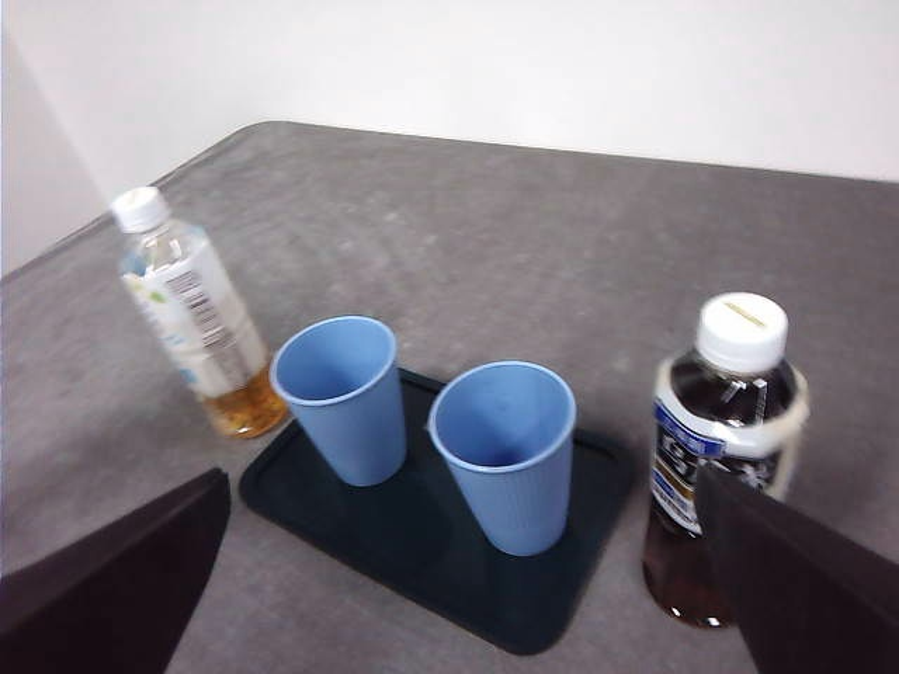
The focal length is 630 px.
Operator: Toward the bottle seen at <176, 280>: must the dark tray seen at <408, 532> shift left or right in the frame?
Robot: left
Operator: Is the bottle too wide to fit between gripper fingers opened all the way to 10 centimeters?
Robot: no
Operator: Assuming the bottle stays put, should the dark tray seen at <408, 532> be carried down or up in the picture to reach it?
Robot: up
